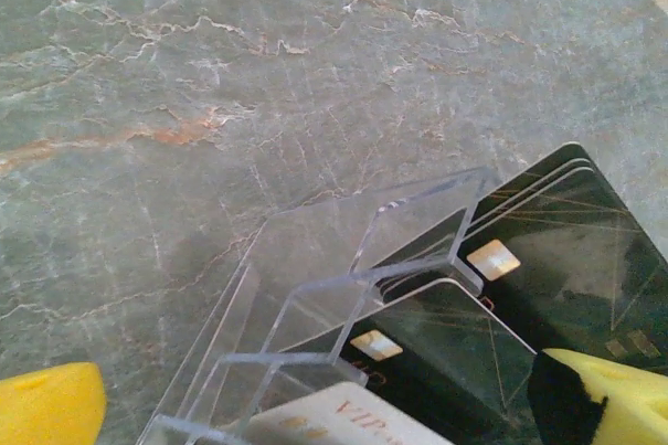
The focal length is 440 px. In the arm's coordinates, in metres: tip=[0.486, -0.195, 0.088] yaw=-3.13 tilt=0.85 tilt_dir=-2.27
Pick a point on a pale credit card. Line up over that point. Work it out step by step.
Pale credit card: at (340, 431)
Spot straight below the gripper: (196, 338)
Gap right in the image ~ 0.019 m
Gap up in the image ~ -0.019 m
Image right, in the arm's axes = (cos(yaw), sin(yaw)) = (cos(-3.13), sin(-3.13)) = (-1.000, -0.012)
Image up, in the arm's axes = (-sin(yaw), cos(yaw)) = (0.012, -1.000)
Move = gap right * image right + gap up * image up = 0.019 * (-1.000, -0.012) + (-0.019) * (0.012, -1.000) = (-0.019, 0.019) m
New position = tip + move = (0.486, -0.195) + (-0.019, 0.019) = (0.467, -0.176) m
Length of the move = sqrt((-0.019)**2 + 0.019**2) = 0.027 m
Already lined up (within 0.02 m)? 0.027 >= 0.02, so no
